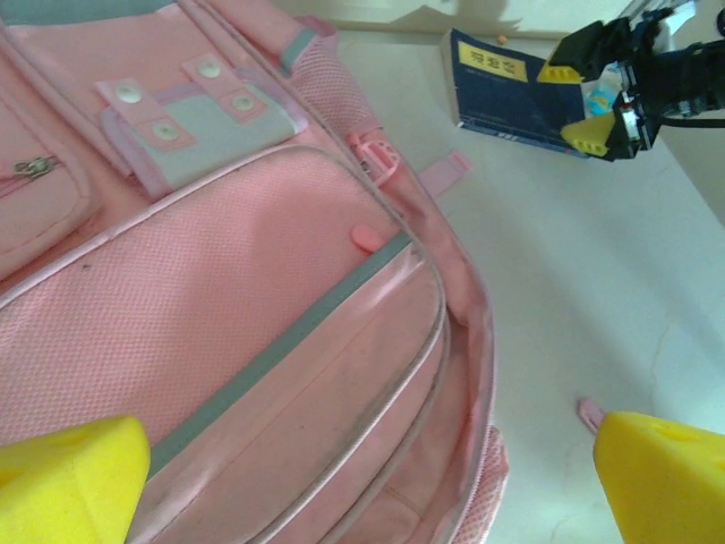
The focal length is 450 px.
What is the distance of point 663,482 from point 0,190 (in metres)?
0.28

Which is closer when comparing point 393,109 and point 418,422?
point 418,422

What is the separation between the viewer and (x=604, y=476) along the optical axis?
9.1 centimetres

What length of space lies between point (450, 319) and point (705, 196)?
51.6cm

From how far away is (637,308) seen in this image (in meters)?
0.45

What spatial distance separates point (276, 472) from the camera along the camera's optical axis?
0.635 ft

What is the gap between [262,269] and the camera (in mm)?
236

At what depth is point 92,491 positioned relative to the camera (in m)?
0.08

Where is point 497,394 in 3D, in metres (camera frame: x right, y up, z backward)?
(0.106, -0.099, -0.349)

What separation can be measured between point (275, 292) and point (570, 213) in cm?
36.5

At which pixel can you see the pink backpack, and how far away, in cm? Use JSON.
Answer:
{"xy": [227, 317], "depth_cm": 21.8}

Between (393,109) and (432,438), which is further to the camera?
(393,109)

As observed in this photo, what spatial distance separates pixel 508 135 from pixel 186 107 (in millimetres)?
343

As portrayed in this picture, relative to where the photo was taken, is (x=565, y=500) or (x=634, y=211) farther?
(x=634, y=211)

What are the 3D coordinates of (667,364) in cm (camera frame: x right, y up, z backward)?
(29.6, -9.2, -42.9)

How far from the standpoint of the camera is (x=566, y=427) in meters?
0.36

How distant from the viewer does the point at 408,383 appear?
9.67 inches

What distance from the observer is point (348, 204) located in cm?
27.8
